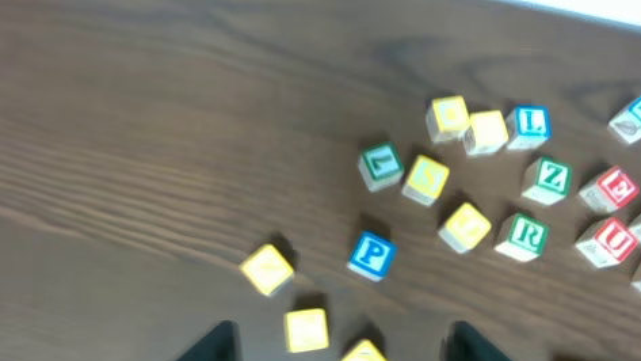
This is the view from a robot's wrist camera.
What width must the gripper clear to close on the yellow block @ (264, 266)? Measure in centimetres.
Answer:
About 3.1cm.
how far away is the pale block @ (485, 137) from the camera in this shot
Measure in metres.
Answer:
Maybe 0.400m.
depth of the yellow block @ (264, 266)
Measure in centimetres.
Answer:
Its depth is about 35.7cm.
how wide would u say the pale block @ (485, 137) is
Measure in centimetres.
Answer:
Something like 3.8cm.
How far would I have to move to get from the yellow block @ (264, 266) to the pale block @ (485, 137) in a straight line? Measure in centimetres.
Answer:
About 22.6cm apart.
